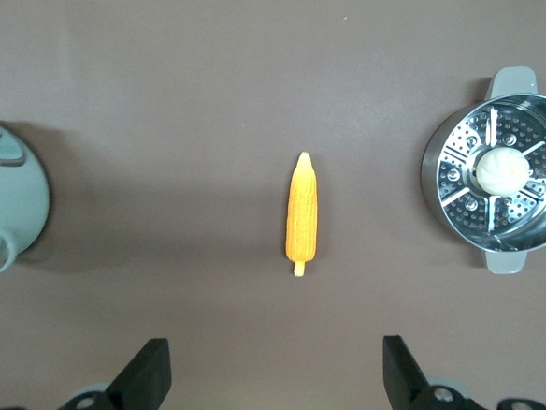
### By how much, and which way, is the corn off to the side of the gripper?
right 0.016 m

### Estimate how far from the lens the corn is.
approx. 0.573 m

